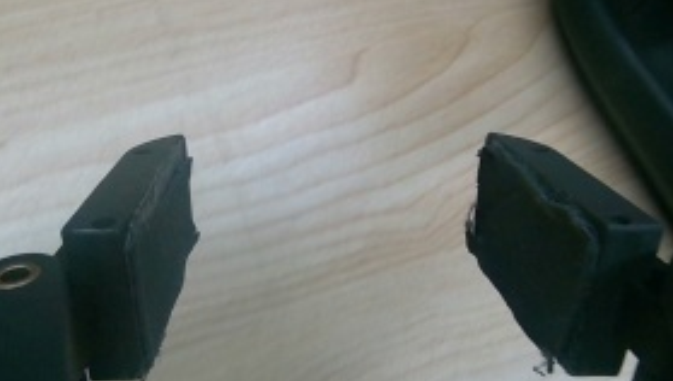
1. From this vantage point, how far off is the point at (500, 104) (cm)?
21.2 centimetres.
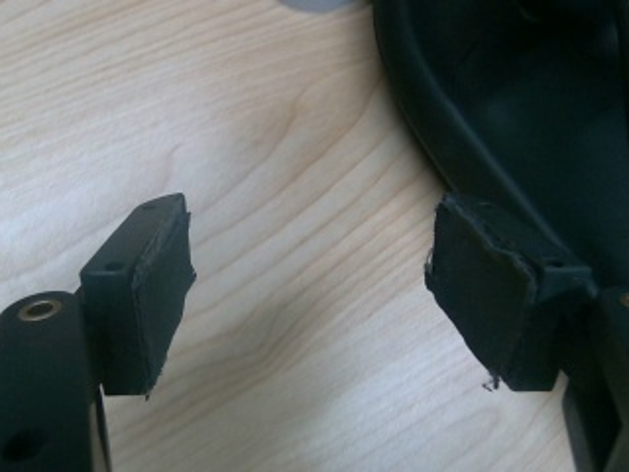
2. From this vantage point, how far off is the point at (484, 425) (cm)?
14.2 centimetres.
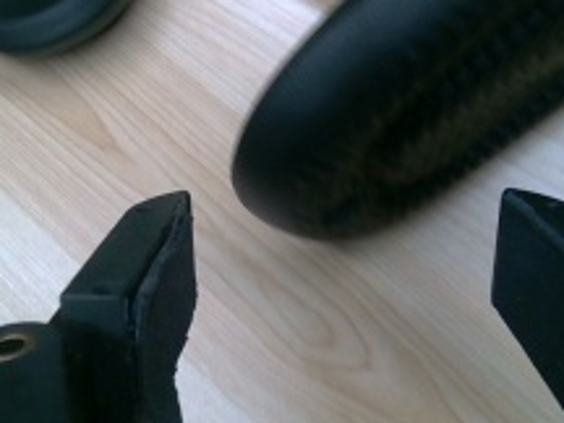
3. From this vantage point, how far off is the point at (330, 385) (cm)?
18.1 centimetres.
